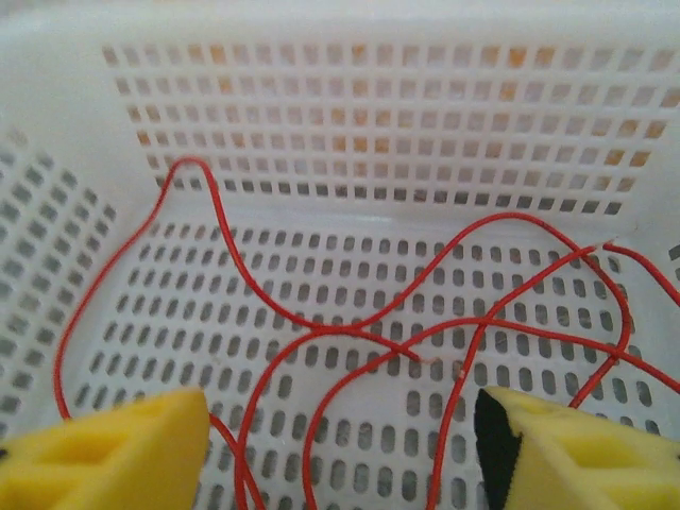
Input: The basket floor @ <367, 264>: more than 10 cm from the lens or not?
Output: yes
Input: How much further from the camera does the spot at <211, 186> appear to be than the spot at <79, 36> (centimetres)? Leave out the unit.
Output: 4
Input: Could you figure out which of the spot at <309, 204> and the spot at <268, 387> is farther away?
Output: spot at <309, 204>
